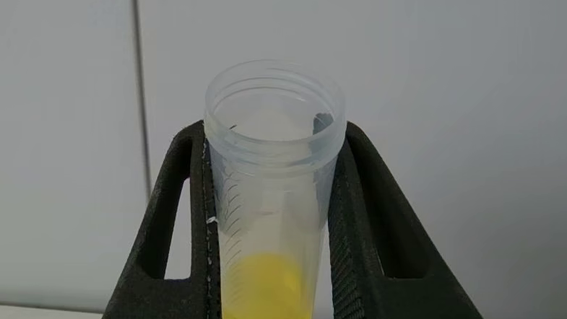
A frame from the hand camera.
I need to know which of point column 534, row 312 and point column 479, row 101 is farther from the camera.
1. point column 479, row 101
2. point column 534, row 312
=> 2
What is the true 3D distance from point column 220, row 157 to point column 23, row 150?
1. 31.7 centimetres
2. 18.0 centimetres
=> 1
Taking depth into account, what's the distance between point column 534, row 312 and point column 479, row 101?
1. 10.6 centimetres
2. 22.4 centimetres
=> 2
